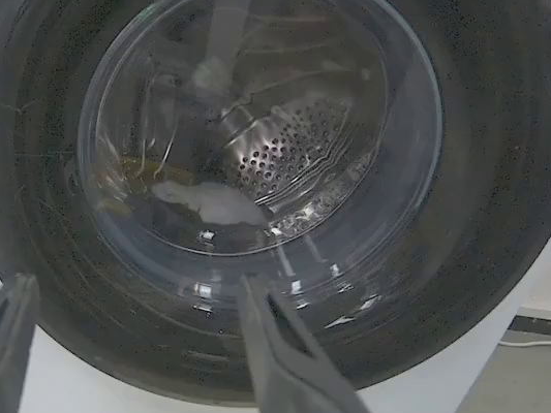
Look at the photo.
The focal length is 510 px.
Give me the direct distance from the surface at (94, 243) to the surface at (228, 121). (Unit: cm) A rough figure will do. 17
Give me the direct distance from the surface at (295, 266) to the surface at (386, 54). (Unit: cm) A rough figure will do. 21
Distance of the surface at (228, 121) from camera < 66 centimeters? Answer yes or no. Yes
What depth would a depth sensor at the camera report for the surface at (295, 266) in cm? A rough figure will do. 52
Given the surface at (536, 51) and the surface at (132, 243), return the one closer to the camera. surface at (536, 51)
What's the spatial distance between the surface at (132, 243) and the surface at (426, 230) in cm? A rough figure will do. 27
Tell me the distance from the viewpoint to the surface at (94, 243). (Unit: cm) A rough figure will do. 45
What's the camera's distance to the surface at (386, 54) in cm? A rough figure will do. 44
